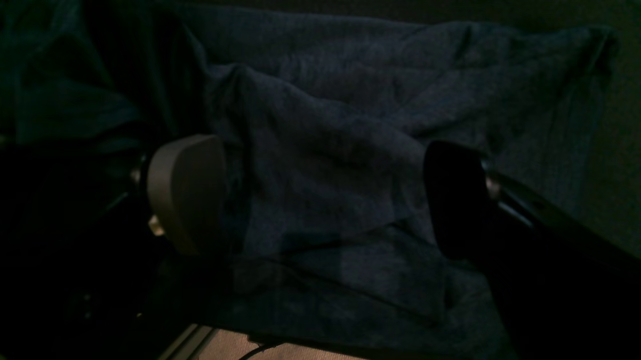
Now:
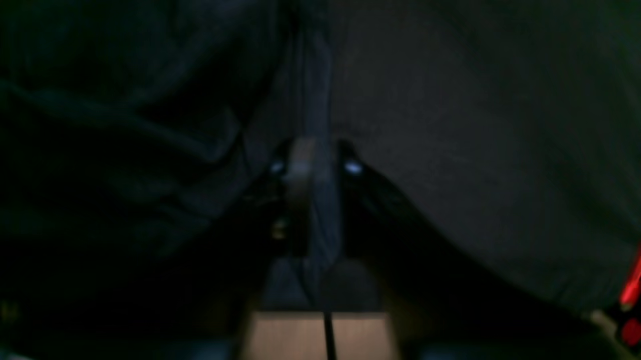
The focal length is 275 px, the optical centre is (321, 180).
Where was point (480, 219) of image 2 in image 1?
out of view
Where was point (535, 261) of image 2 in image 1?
out of view
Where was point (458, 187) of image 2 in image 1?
out of view
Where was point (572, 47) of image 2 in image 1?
out of view
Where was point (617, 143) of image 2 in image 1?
out of view
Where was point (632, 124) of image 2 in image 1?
out of view
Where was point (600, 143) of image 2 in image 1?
out of view
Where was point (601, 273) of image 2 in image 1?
out of view
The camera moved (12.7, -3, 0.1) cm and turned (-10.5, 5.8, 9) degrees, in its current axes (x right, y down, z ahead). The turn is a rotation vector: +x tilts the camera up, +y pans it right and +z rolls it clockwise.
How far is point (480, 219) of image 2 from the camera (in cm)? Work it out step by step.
Match in image 1: out of view, so can't triangulate
Estimated depth ≈ 19.9 cm
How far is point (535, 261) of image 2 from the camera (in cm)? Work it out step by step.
Match in image 1: out of view, so can't triangulate
Estimated depth ≈ 21.1 cm
